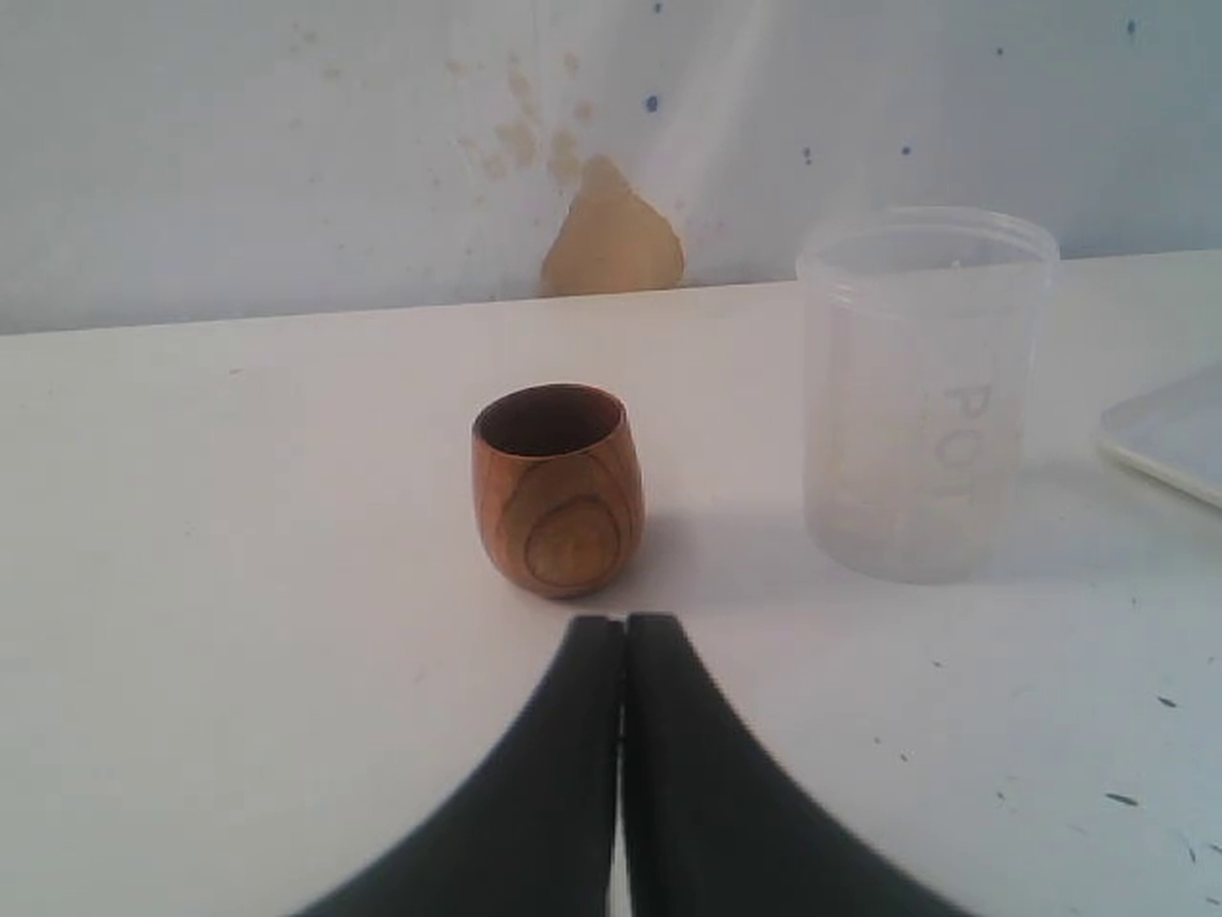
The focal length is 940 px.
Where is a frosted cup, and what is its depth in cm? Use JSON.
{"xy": [923, 295], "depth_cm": 34.9}
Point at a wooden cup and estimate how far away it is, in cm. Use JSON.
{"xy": [554, 457], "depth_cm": 36.9}
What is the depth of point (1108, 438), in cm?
46.8
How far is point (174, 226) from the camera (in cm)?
70.6
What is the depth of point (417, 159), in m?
0.687
